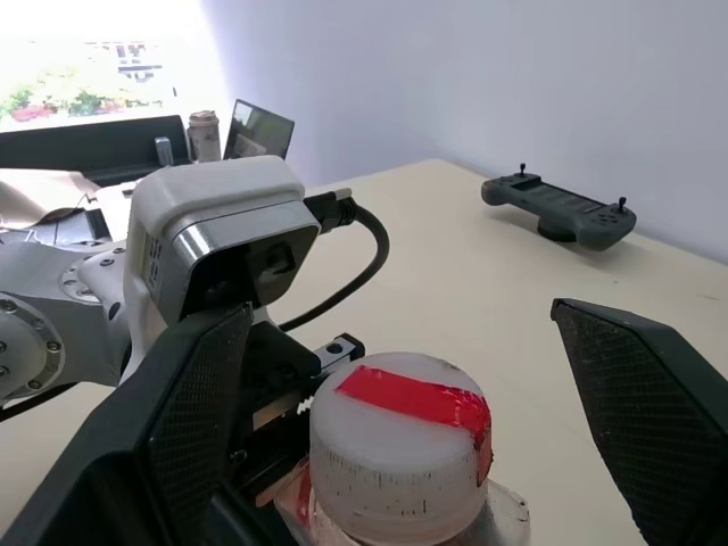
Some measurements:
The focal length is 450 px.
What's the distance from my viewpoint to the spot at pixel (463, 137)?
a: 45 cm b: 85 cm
b: 85 cm
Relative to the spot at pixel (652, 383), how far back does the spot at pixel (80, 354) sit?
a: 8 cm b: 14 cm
b: 14 cm
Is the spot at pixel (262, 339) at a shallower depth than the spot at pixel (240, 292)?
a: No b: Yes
a: No
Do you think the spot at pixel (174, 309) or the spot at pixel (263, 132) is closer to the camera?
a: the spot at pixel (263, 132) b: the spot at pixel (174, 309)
b: the spot at pixel (174, 309)
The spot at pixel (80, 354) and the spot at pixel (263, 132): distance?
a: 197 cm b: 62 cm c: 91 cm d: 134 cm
c: 91 cm
